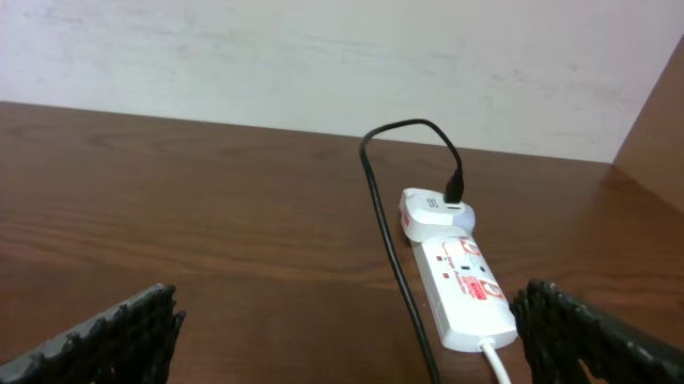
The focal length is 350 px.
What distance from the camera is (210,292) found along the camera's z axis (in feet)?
0.953

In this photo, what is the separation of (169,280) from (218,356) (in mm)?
92

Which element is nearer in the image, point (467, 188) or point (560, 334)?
point (560, 334)

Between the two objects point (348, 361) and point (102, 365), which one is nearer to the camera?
point (102, 365)

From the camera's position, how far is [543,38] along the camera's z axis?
53.6cm

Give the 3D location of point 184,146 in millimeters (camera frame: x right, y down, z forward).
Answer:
(-228, -65, 510)

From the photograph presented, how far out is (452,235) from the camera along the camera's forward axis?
1.098 ft

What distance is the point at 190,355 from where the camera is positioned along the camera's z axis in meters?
0.242

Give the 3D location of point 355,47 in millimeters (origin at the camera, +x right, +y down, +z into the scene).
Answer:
(26, -223, 540)

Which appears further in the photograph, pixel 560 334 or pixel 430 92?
pixel 430 92

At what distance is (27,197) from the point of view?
37.1 centimetres

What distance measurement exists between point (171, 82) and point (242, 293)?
0.415m

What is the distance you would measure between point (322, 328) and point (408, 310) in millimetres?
74

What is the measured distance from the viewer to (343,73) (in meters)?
0.560

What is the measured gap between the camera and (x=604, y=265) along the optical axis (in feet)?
1.230

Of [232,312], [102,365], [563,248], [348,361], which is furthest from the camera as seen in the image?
[563,248]

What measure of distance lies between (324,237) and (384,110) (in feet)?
1.002

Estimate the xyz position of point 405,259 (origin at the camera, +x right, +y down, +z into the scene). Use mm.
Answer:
(67, 70, 347)

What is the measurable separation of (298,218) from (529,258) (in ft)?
0.838

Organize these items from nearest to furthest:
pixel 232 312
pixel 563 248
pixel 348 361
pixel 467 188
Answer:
pixel 348 361 < pixel 232 312 < pixel 563 248 < pixel 467 188

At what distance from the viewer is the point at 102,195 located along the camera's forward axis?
38.8 centimetres

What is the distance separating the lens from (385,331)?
0.276m

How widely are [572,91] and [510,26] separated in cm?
16.4
